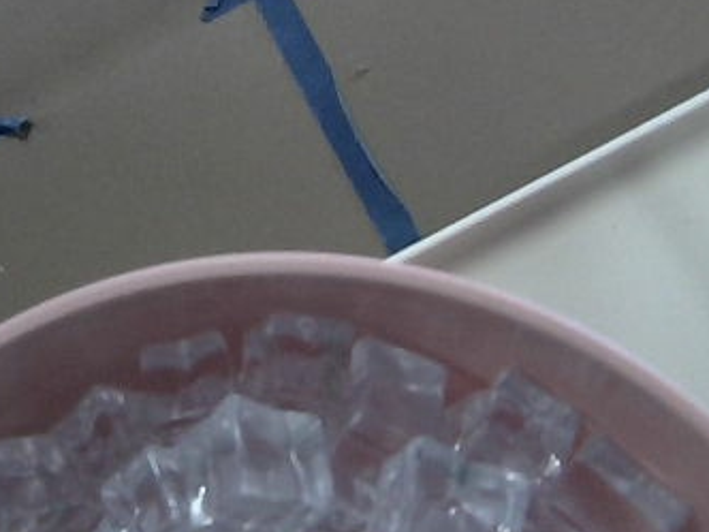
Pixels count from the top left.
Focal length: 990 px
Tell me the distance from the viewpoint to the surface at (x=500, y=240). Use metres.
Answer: Approximately 0.258 m.
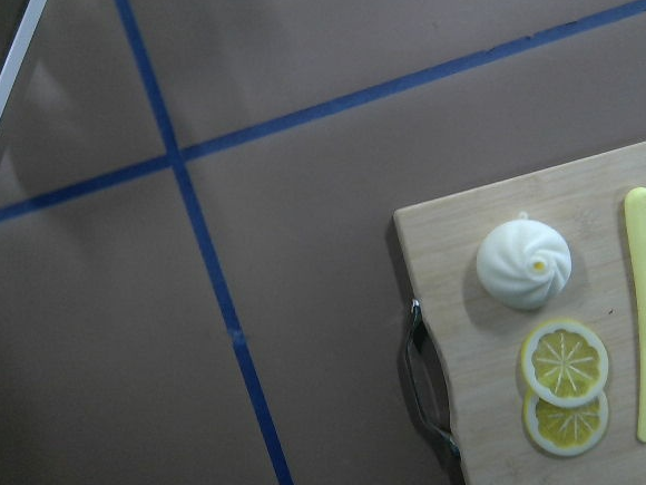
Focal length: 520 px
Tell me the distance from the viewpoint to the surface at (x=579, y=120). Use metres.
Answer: Approximately 0.363 m.
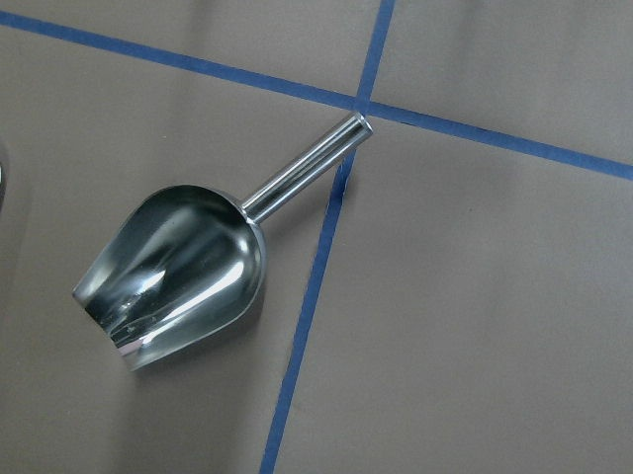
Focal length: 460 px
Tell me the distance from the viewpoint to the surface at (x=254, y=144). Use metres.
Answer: Approximately 0.330 m.
